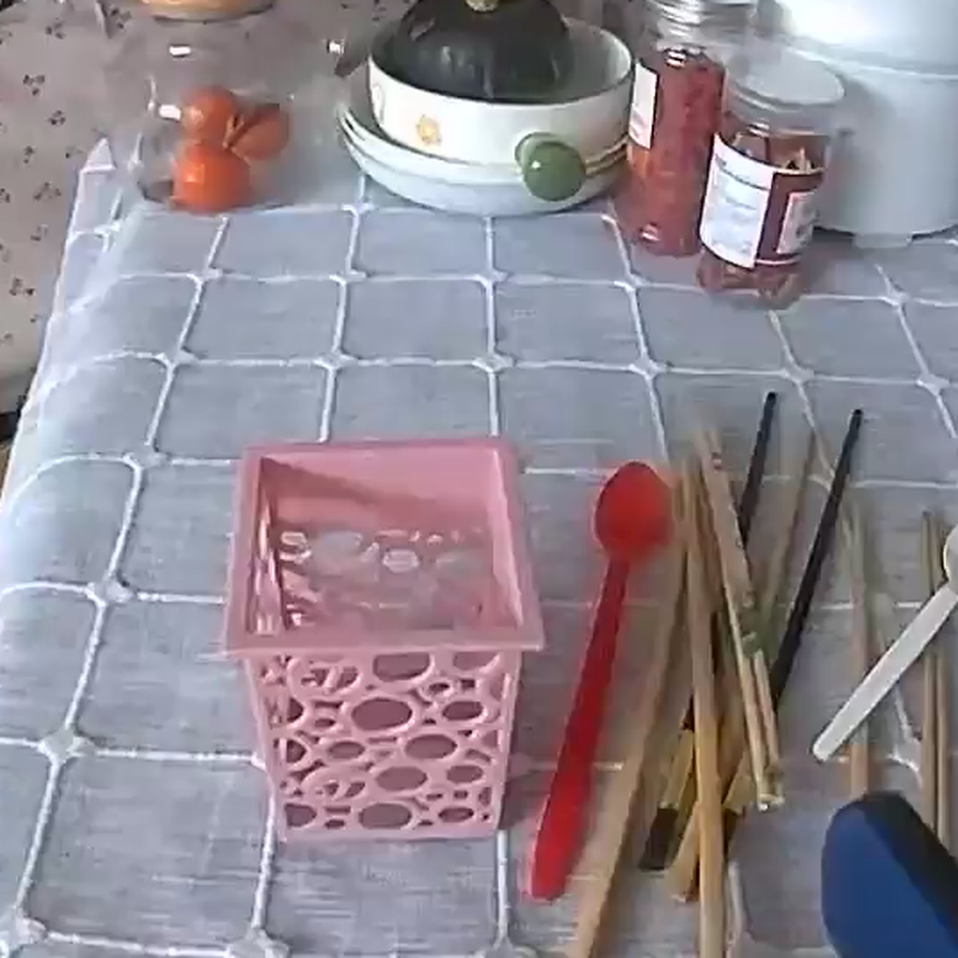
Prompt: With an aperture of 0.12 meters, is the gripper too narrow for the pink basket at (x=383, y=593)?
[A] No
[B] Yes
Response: A

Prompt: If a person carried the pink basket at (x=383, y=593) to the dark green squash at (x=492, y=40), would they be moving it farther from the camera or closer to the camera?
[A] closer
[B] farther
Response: B

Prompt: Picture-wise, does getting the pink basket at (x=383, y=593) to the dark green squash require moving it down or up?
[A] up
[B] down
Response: A

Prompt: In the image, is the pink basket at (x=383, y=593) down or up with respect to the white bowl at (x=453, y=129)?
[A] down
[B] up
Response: A

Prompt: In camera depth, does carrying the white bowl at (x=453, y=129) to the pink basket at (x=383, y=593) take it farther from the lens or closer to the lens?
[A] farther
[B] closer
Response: B

